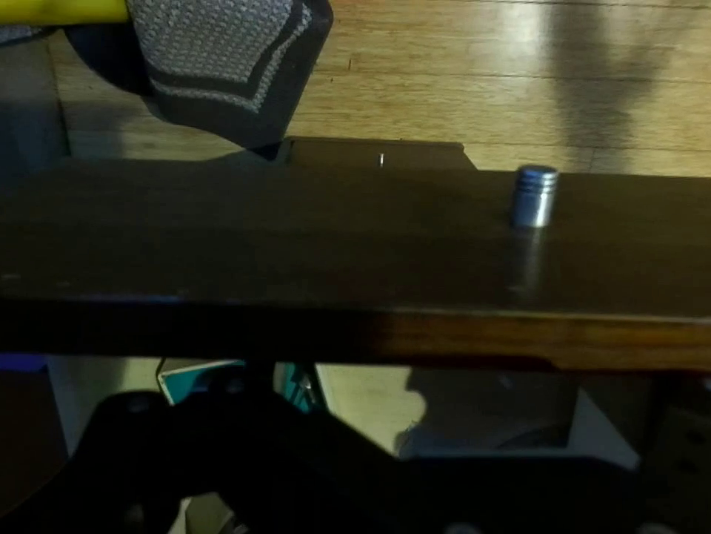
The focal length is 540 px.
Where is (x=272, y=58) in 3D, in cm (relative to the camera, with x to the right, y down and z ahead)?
(-17.2, -42.8, 111.0)

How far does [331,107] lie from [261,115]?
15.5 cm

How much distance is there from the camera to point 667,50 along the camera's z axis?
113.8 cm

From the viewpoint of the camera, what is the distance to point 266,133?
3.957ft

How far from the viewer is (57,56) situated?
3.676ft

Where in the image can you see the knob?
(535, 199)

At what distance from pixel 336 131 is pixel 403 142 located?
150 mm

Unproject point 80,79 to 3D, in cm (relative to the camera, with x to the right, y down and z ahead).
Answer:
(-59.3, -40.3, 114.4)

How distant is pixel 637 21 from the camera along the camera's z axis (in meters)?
1.11

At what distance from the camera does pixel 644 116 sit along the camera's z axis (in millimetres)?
1189

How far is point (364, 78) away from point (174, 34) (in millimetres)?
395

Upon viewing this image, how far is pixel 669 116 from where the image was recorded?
3.903 ft

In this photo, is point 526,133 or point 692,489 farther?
point 526,133

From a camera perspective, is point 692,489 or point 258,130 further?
point 258,130

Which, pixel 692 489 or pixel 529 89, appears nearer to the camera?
pixel 692 489

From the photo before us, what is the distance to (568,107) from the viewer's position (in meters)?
1.18

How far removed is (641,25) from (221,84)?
2.797 ft

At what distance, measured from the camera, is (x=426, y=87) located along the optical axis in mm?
1168
